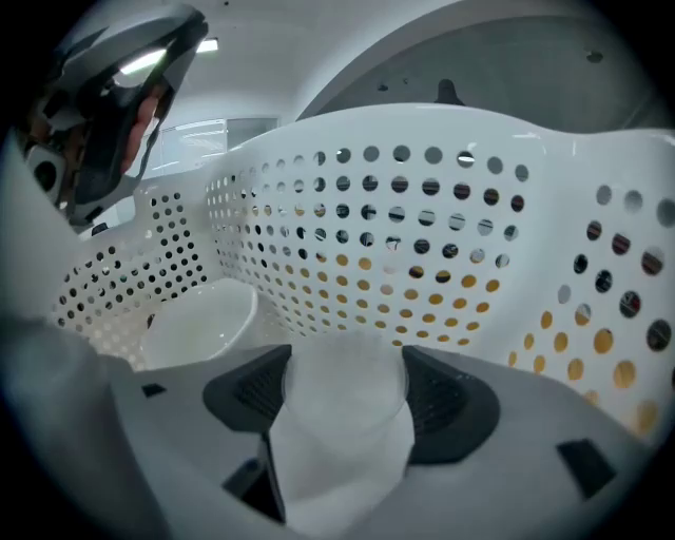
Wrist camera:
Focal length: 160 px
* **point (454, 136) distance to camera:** 0.059 metres.
